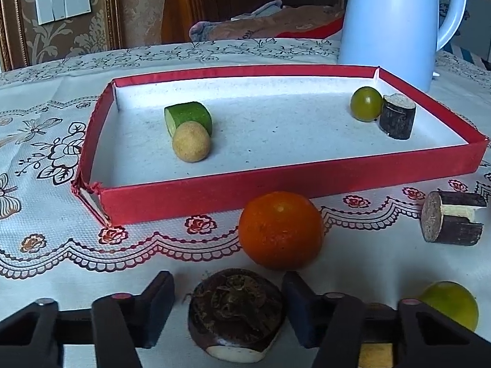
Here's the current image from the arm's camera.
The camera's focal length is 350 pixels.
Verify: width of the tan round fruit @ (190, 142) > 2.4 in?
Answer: no
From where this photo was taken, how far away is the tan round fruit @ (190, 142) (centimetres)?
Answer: 25 cm, roughly.
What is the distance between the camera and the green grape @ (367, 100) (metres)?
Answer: About 0.30 m.
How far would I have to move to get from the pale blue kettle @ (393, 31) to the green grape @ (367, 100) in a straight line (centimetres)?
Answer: It comes to 18 cm.
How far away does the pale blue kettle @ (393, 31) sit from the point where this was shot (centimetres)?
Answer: 39 cm.
